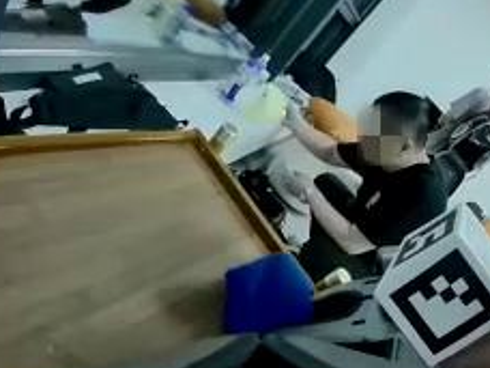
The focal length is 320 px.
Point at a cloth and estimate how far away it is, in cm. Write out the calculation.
Pixel: (265, 291)
Opposite edges: (224, 297), (311, 289)
Span in the image = sqrt((311 - 224)^2 + (297 - 289)^2) = 87 px
Real span ≈ 8.0 cm
Depth = focal length * real span / span in the image = 320 * 8.0 / 87 = 29.4 cm
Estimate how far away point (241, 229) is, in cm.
37.5
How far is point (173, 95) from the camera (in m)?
1.10
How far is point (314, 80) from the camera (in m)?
2.15
